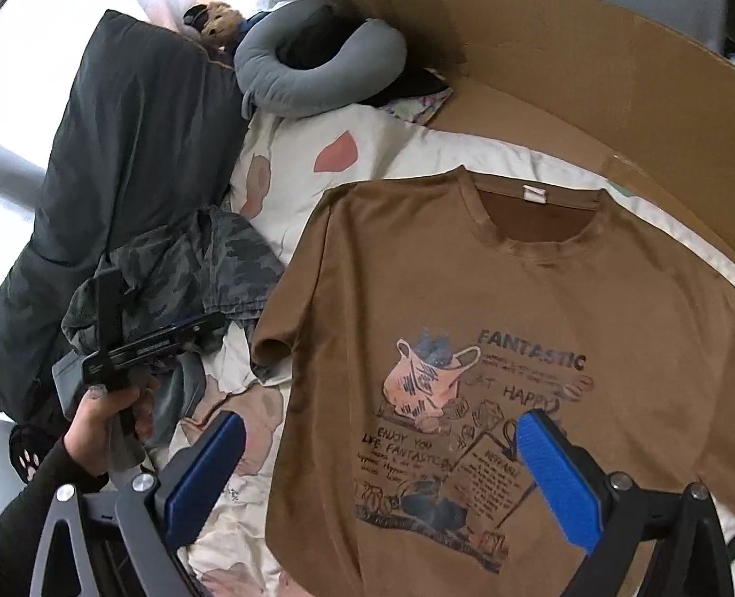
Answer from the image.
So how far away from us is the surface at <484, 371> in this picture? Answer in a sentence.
From where the picture was taken, the surface at <484, 371> is about 0.316 m away.
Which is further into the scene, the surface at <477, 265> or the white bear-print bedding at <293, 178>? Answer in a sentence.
Of the surface at <477, 265> and the white bear-print bedding at <293, 178>, the more distant from the viewpoint is the white bear-print bedding at <293, 178>.
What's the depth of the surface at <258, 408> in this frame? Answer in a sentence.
Relative to the camera, the surface at <258, 408> sits at a depth of 0.440 m.
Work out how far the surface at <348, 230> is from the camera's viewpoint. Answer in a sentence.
Seen from the camera, the surface at <348, 230> lies at a depth of 0.437 m.
